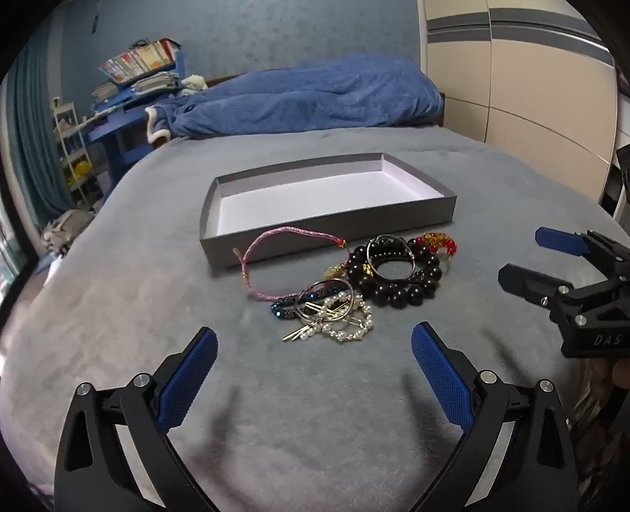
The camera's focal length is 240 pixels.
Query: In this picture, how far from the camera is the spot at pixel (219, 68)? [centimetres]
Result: 125.3
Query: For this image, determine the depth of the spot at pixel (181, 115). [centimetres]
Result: 83.5
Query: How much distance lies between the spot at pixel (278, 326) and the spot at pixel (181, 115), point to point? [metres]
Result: 1.130
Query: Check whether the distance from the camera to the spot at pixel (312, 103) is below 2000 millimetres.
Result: Yes.
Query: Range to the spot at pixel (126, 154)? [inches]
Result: 51.7
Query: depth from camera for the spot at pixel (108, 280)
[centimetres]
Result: 21.7
